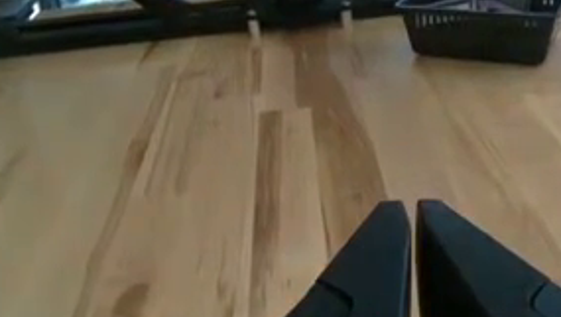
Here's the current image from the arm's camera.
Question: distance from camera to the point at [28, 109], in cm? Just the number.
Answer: 62.2

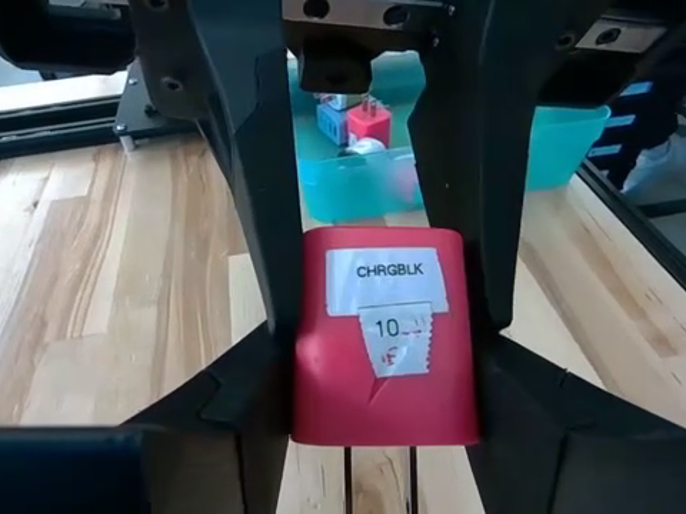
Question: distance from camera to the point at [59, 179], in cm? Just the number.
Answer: 44.9

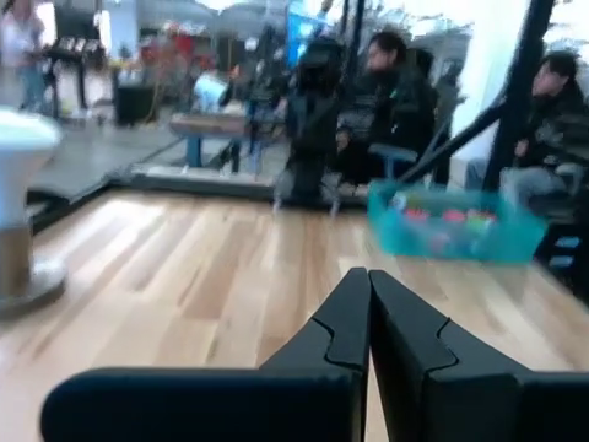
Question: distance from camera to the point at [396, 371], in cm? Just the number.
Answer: 7.3

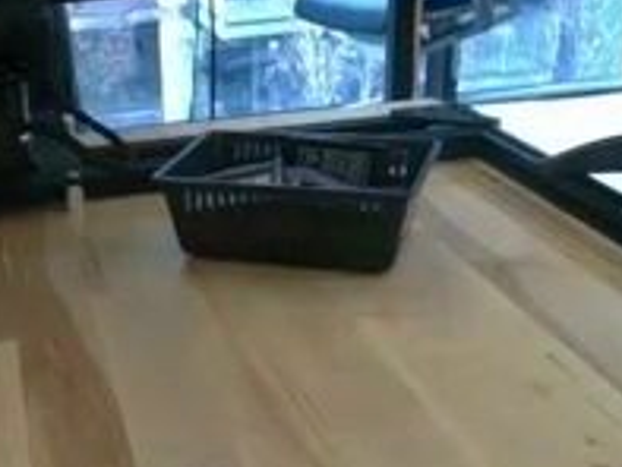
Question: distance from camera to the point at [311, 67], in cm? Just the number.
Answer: 351.0

